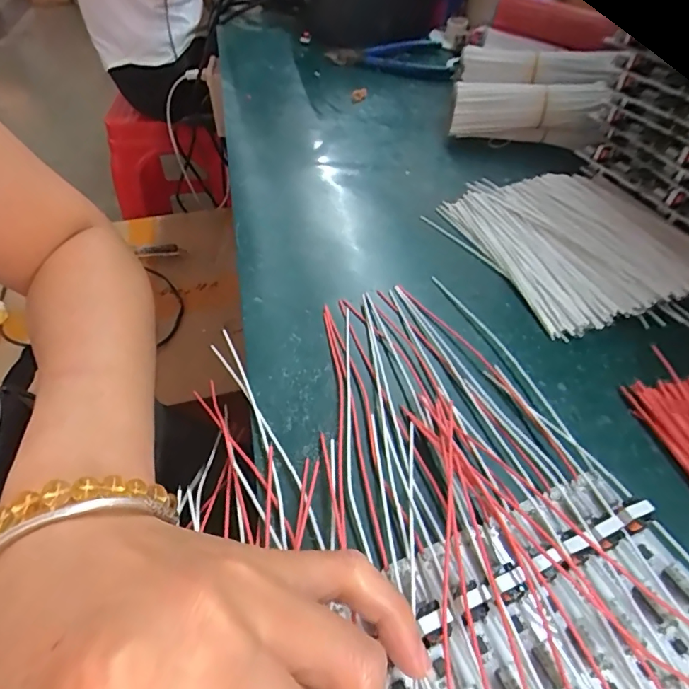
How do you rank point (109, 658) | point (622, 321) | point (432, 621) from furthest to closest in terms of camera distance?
point (622, 321)
point (432, 621)
point (109, 658)

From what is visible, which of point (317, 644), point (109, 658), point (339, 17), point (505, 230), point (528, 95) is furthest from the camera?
point (339, 17)

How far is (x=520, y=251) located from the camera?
0.300m

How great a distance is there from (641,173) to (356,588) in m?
0.341

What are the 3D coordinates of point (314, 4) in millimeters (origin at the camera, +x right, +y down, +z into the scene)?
(-45, -514, 703)

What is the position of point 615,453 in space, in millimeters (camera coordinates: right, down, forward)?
(121, 49, 207)

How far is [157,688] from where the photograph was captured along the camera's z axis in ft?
0.311

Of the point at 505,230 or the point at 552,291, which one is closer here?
the point at 552,291

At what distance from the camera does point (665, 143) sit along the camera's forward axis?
0.984 feet

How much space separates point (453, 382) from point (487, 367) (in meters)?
0.019

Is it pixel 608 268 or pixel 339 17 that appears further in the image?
pixel 339 17

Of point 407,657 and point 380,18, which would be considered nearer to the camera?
point 407,657

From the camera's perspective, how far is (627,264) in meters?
0.275

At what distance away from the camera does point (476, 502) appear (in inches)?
7.25

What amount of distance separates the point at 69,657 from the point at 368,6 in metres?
0.685

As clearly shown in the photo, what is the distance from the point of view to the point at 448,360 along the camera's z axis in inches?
9.38

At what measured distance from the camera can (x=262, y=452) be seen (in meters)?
0.201

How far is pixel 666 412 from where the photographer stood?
21.1 centimetres

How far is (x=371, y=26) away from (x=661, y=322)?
54.0 cm

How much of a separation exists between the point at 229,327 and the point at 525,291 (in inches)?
18.95

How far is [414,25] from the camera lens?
478 mm

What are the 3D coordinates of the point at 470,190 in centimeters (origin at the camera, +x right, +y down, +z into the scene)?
(9.2, -11.2, 33.8)

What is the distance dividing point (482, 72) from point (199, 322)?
50.3cm
